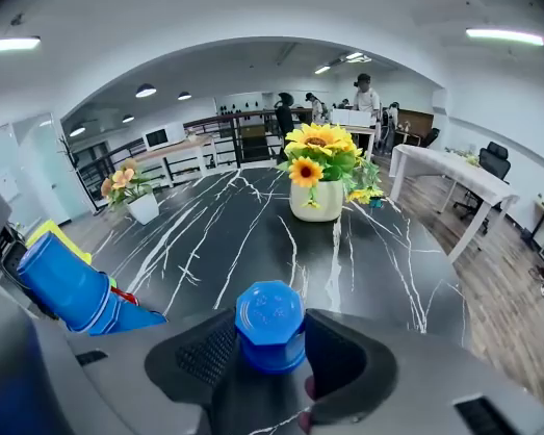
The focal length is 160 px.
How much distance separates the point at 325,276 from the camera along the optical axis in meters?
0.200

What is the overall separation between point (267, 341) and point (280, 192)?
365 millimetres

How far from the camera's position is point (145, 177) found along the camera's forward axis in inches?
12.21

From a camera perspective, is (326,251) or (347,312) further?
(326,251)

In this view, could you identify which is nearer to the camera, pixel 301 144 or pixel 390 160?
pixel 301 144

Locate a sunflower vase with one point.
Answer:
(314, 185)

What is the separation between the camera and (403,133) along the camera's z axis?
11.437 feet

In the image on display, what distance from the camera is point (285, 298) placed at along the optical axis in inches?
3.75

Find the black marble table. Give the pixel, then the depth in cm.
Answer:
(244, 223), 31.1 cm

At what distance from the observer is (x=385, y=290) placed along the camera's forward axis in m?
0.169

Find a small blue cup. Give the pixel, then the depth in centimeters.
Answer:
(270, 326), 8.4 centimeters

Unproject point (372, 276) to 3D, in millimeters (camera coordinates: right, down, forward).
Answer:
(144, 81, 191)

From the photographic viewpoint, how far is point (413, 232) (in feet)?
0.827

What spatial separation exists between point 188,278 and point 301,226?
0.698 ft

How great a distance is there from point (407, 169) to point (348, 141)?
1315 millimetres

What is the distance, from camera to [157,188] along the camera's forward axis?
2371 millimetres

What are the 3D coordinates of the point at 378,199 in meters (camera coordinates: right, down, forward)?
(0.190, -0.036, 0.251)

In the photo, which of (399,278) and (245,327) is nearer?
(245,327)

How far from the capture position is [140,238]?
0.964 feet

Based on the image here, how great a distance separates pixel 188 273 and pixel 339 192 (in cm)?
28.9
